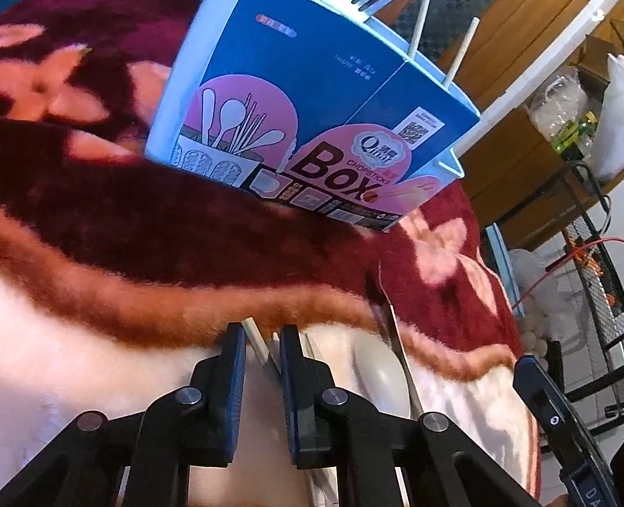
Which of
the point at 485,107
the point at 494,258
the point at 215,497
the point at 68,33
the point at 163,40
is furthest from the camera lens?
the point at 485,107

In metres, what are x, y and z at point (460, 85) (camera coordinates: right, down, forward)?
(0.693, -0.738, 1.212)

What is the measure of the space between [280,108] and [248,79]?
1.9cm

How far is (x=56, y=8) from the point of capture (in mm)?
157

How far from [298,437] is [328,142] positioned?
0.123m

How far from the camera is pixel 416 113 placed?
13.2 cm

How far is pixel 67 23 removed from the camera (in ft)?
0.515

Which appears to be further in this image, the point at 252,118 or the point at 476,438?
the point at 476,438

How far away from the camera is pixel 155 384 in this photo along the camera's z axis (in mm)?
100

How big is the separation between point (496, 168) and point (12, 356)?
4.279 ft

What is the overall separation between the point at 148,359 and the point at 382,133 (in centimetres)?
13.8

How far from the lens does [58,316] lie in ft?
0.287

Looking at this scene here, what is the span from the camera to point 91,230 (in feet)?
0.359

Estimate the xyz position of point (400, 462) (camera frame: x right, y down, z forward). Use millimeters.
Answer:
(24, 51, 66)

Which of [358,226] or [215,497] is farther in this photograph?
[358,226]

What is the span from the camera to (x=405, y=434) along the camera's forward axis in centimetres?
7.0

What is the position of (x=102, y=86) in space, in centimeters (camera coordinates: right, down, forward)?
(-12.9, -10.8, 15.5)

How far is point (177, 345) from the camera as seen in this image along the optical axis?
111 mm

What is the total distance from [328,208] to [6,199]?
0.176 meters

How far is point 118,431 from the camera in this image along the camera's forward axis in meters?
0.059

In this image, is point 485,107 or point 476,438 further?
point 485,107

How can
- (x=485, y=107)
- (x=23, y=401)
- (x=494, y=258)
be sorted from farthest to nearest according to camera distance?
(x=485, y=107), (x=494, y=258), (x=23, y=401)

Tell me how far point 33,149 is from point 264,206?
0.128 metres
